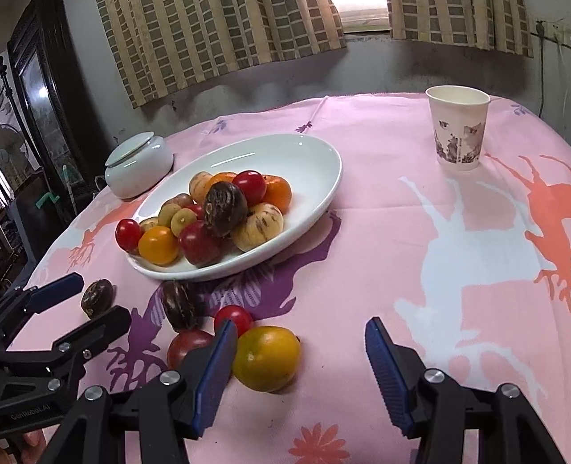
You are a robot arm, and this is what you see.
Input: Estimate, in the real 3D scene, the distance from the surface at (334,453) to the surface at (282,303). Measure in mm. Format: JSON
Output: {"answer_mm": 111}
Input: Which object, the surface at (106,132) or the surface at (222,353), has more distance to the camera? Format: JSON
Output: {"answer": "surface at (106,132)"}
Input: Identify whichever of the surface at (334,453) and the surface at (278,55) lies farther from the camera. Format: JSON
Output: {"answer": "surface at (278,55)"}
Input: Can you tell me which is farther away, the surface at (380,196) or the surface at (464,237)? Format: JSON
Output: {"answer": "surface at (380,196)"}
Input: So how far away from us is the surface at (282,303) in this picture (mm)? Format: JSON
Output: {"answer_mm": 195}
